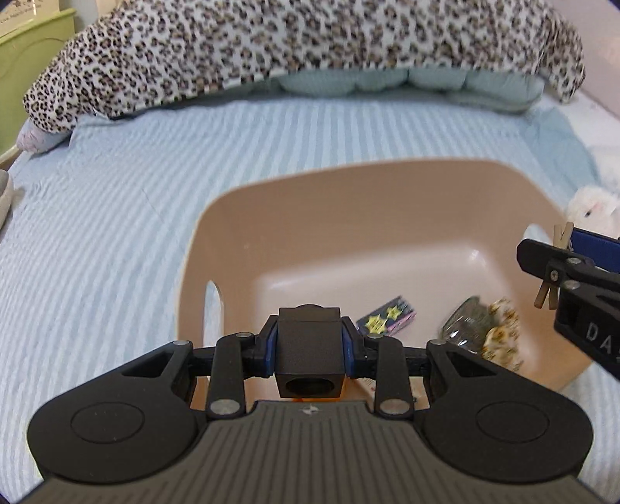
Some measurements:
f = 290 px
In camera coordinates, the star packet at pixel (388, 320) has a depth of 23.4 cm.
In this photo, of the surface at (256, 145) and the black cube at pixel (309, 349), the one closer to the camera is the black cube at pixel (309, 349).
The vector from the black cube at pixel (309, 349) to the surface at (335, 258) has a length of 17.6 cm.
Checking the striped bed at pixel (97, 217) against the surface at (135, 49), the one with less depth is the striped bed at pixel (97, 217).
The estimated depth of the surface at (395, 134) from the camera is 45.9 cm.
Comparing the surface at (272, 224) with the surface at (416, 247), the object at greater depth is the surface at (416, 247).
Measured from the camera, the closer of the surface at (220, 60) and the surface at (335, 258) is the surface at (335, 258).
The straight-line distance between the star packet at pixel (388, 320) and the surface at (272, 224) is 12.8 cm.
